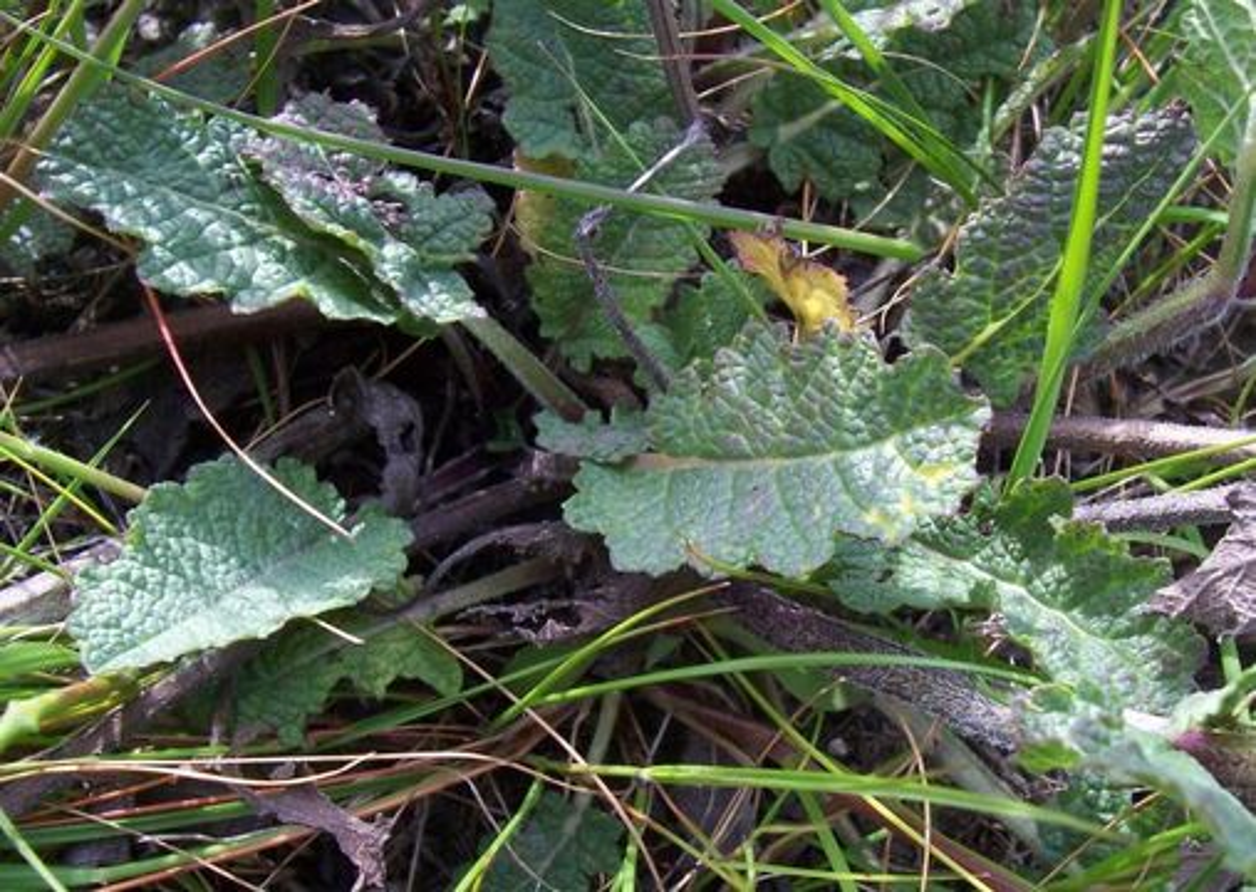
[request] What is the true 3D distance from the green leaf @ [786, 457] to the plant stem @ [526, 367]?
(A) 2.0 inches
(B) 1.2 inches
[reply] (A) 2.0 inches
[request] What is the true 3D distance from the point at [402, 722] to the point at [13, 244]?
(A) 4.1 inches
(B) 7.5 inches
(C) 2.2 inches
(D) 13.9 inches
[reply] (A) 4.1 inches
[request] What is the true 3D distance from the point at [1150, 8] to the point at [781, 410]?
(A) 4.8 inches
(B) 7.4 inches
(C) 17.7 inches
(D) 11.4 inches
[reply] (A) 4.8 inches
